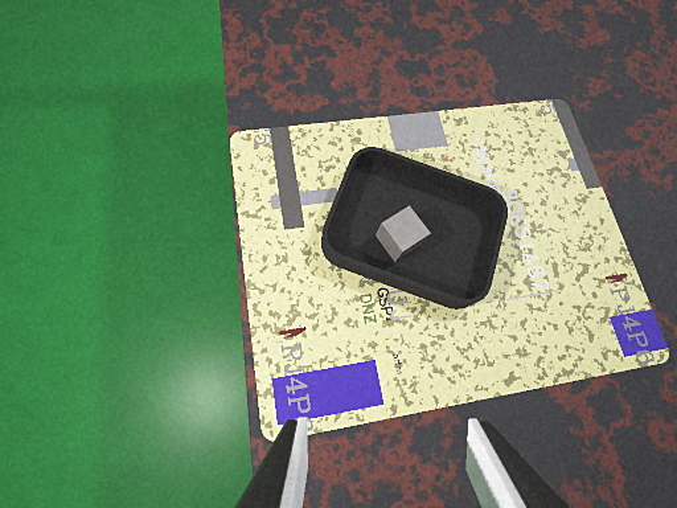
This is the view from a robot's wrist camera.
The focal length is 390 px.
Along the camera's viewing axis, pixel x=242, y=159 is 462 millimetres out.
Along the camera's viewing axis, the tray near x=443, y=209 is 459 millimetres out.
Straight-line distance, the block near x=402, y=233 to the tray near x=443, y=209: 84 millimetres.
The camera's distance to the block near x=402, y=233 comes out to 405 millimetres.
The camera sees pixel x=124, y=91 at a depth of 1198 millimetres.
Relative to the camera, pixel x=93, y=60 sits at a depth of 1223 millimetres.
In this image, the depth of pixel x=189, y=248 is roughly 1065 millimetres.
